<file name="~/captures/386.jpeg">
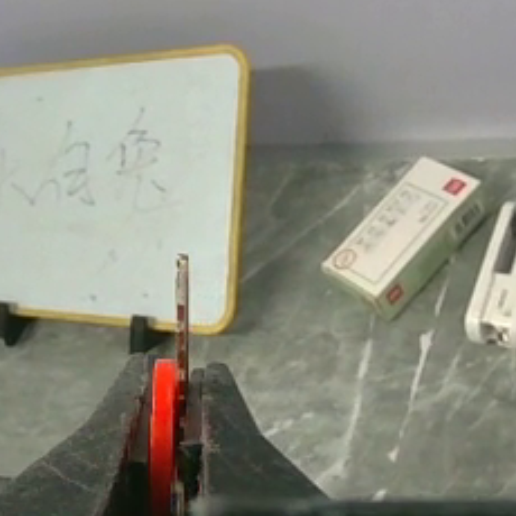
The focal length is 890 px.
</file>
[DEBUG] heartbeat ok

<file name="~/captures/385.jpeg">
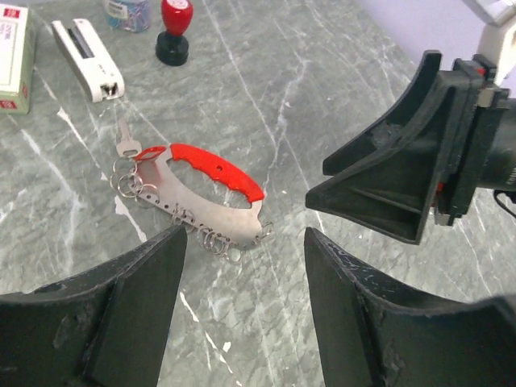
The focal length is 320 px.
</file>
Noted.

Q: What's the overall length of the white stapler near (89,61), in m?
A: 0.093
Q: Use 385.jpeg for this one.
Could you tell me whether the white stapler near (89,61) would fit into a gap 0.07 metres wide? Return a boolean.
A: True
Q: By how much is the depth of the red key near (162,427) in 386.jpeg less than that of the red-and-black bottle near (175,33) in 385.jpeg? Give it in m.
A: 0.265
